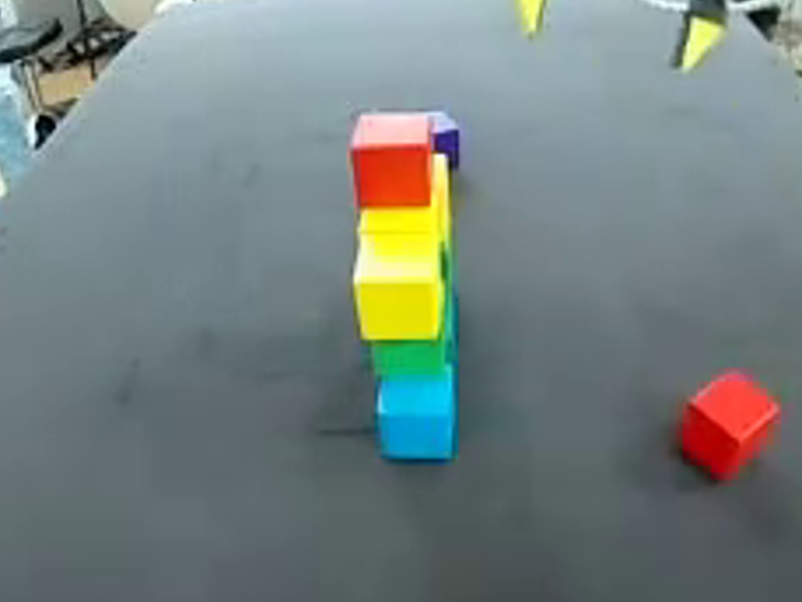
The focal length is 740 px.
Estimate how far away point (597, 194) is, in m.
0.466
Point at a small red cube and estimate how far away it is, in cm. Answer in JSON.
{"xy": [730, 418], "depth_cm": 30.7}
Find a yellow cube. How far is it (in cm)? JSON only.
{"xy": [397, 267], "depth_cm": 27.7}
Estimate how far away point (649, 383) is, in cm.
35.7
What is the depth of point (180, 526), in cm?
30.5
